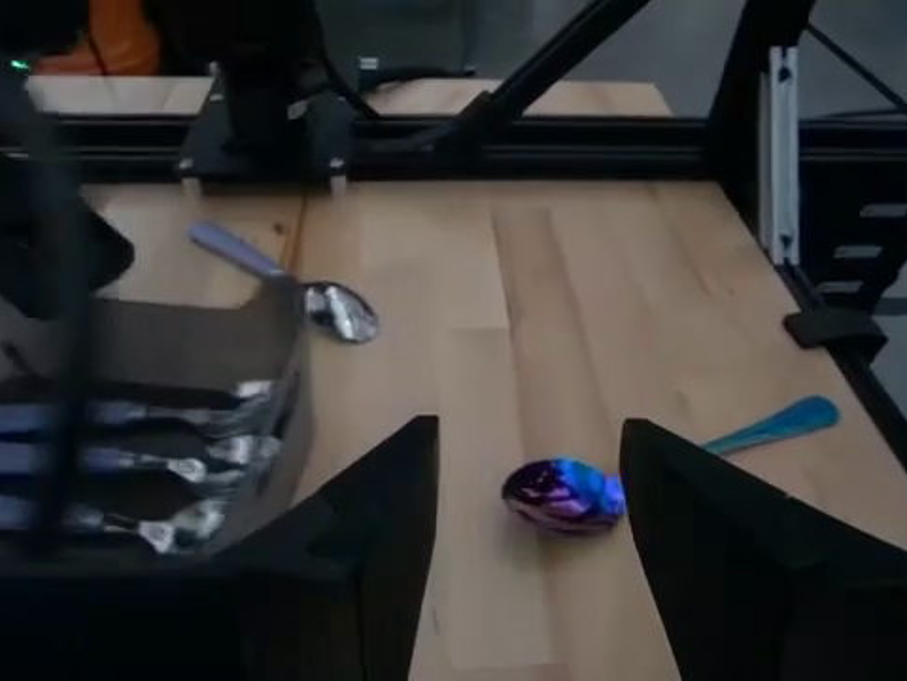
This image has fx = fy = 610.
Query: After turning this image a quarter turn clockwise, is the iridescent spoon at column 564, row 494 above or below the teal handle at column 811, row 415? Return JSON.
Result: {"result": "above"}
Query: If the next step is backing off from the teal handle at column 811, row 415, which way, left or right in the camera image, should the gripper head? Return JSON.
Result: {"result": "left"}
